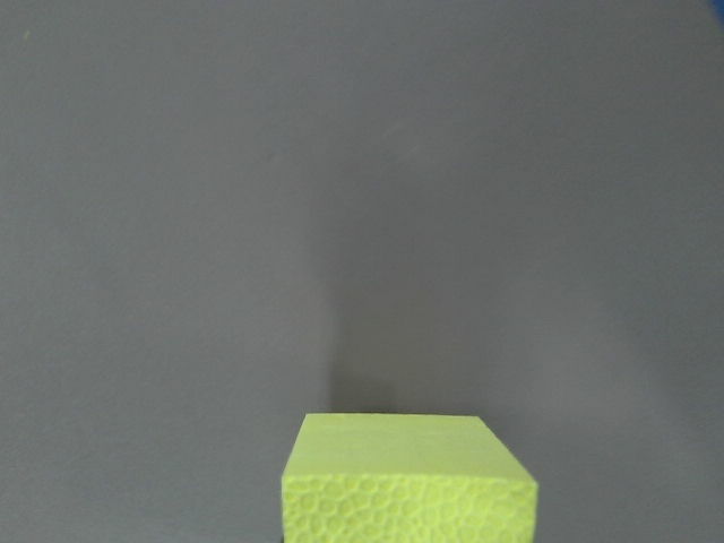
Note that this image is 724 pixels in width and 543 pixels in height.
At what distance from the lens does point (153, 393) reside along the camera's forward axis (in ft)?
0.72

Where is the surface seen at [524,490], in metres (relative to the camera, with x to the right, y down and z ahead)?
(0.031, 0.059, 0.150)

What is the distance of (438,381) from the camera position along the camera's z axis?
0.22 meters

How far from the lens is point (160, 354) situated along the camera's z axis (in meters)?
0.22

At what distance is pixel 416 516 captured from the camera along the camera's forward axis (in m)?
0.15

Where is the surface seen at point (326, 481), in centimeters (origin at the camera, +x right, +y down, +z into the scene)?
(-2.2, 5.6, 14.6)

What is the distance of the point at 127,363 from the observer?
21.9 cm

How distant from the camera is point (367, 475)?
0.15m

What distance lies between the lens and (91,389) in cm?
21.9

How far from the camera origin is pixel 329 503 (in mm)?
146

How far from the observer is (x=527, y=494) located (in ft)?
0.49

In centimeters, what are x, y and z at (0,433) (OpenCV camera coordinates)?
(-16.4, 6.5, 21.9)
